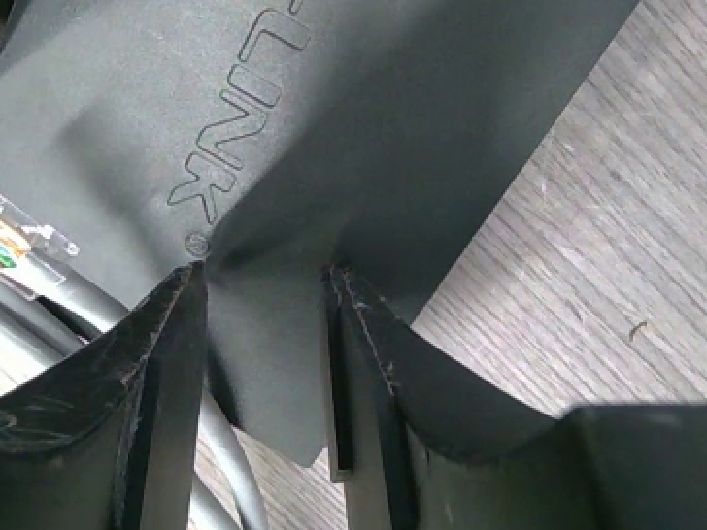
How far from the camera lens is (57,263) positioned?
13.4cm

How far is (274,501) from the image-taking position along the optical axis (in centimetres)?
21.2

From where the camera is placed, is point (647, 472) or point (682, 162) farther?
point (682, 162)

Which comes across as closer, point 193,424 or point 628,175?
point 193,424

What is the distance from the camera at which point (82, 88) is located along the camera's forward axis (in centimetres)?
14.3

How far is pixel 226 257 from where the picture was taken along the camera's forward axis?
15.5cm

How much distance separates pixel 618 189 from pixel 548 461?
0.133 metres

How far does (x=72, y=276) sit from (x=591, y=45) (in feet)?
0.328

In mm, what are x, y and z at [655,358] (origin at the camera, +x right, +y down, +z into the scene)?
(67, 20, 180)

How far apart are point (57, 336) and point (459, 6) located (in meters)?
0.114

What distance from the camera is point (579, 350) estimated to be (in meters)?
0.181

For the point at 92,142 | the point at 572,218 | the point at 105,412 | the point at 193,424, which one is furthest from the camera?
the point at 572,218

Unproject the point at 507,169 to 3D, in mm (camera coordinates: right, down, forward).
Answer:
(28, -18, 141)

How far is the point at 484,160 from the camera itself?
0.140 meters

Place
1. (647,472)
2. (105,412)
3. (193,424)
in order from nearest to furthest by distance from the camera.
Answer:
1. (647,472)
2. (105,412)
3. (193,424)

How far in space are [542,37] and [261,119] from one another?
0.171 ft

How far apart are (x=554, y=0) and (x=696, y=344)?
90 mm

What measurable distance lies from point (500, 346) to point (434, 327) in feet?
0.052

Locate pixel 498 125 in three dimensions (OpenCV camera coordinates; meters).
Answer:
(0.026, -0.025, 0.137)

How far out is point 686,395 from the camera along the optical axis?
0.599ft

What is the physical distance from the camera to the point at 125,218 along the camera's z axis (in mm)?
154

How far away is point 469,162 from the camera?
0.462ft

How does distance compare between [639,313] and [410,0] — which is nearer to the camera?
[410,0]
